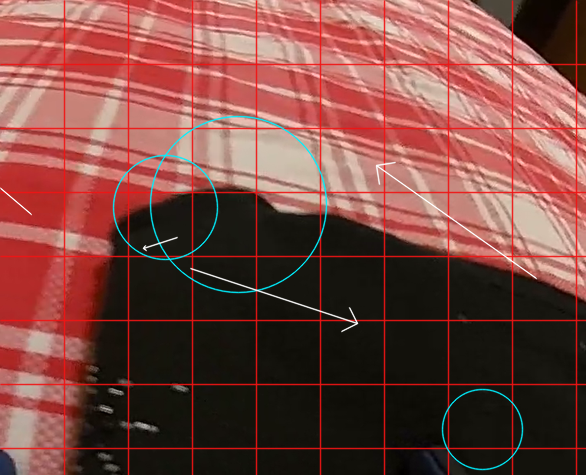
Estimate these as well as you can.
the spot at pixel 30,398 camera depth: 99 millimetres
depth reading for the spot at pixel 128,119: 200 millimetres
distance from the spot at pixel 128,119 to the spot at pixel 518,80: 566 millimetres
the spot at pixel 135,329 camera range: 111 millimetres
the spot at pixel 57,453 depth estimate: 92 millimetres
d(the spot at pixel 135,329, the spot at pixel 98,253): 40 millimetres
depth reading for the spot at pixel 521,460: 114 millimetres
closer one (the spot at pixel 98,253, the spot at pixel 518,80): The spot at pixel 98,253
